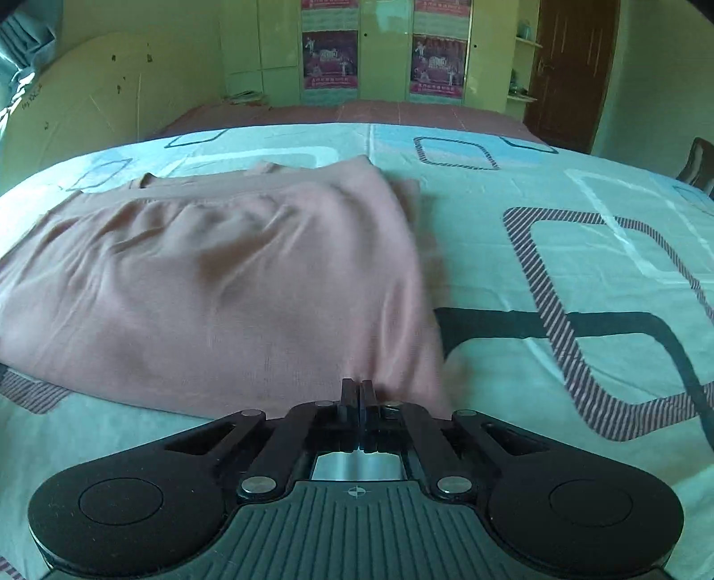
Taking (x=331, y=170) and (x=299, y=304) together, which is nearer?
(x=299, y=304)

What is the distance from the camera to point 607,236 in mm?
273

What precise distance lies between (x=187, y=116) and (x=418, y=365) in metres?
1.969

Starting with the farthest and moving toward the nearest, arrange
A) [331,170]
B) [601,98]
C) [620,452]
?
1. [601,98]
2. [331,170]
3. [620,452]

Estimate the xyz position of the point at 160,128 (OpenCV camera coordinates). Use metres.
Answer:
(-1.020, -0.938, 1.325)

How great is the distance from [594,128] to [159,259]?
361.2 cm

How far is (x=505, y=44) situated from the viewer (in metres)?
1.592

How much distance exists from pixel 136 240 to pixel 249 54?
7.887 ft

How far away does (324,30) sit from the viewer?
5.407 feet

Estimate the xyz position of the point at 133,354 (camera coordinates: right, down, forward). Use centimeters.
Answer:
(-13.7, 2.8, 17.0)

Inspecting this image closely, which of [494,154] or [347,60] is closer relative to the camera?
[494,154]

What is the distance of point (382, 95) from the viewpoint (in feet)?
6.546

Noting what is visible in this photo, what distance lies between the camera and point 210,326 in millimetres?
186

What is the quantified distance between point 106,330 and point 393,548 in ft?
0.747

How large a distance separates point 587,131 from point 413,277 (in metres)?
3.463

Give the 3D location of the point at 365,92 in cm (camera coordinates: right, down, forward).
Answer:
(5.9, -152.0, 198.2)

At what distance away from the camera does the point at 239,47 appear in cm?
171.8

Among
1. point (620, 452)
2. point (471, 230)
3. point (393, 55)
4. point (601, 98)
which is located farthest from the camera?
point (601, 98)

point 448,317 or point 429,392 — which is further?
point 448,317

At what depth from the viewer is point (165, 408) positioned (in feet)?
0.484

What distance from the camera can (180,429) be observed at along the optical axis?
0.144m

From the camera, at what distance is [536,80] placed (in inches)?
80.76

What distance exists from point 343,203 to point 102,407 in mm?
238
